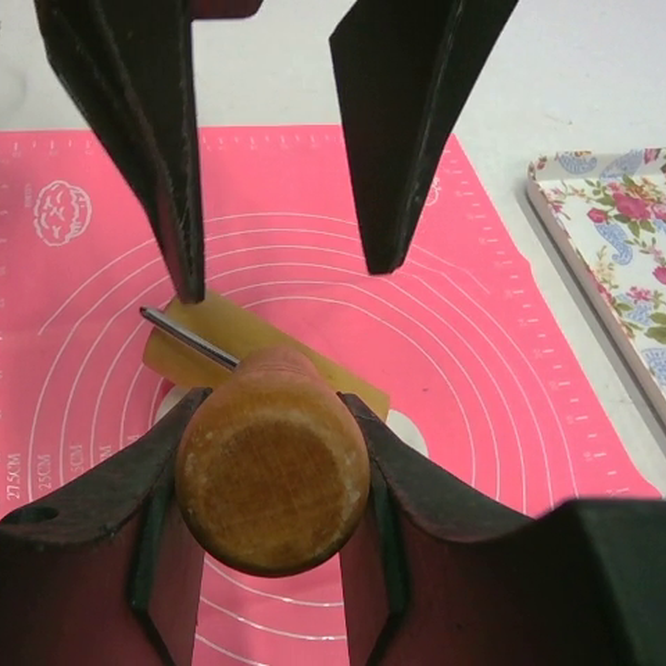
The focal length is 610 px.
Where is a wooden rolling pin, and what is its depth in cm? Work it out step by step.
Position in the image: (271, 458)
Edges: (212, 395), (332, 554)
Apparent size = √((332 − 212)² + (554 − 395)²) = 199 px
Real size ≈ 2.7 cm
Depth = focal length × real size / apparent size = 610 × 2.7 / 199 = 8.3 cm
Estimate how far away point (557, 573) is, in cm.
3.9
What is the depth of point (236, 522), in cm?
7.9
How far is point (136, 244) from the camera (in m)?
0.312
